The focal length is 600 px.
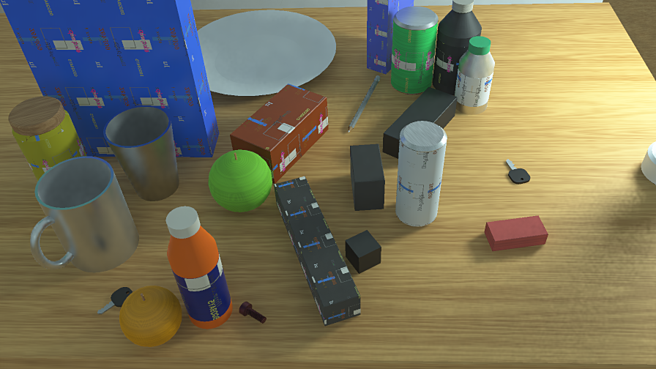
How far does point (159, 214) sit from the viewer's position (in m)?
0.79

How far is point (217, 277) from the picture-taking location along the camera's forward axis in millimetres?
622

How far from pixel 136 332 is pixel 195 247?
0.12m

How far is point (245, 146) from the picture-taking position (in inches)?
31.74

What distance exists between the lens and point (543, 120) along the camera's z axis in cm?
89.8

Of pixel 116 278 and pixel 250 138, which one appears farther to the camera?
pixel 250 138

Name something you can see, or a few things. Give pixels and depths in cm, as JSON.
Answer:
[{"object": "plate", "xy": [264, 51], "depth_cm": 105.5}, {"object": "mug", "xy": [88, 225], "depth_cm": 67.3}, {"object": "key", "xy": [116, 299], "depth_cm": 69.6}, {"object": "cube", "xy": [363, 251], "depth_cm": 69.6}]

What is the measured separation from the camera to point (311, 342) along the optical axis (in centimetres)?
64.9

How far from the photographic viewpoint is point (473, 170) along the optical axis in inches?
32.56

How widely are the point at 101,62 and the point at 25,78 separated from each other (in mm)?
357

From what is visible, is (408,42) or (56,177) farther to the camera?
(408,42)

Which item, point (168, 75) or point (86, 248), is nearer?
point (86, 248)

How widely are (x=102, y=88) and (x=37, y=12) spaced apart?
119 mm

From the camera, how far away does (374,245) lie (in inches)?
27.60

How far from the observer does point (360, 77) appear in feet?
3.26

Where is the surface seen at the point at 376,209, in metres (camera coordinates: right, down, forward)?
(0.063, 0.032, 0.781)

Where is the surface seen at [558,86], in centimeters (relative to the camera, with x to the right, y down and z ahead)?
(36.6, -15.5, 95.5)

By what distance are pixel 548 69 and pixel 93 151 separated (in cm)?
72.4
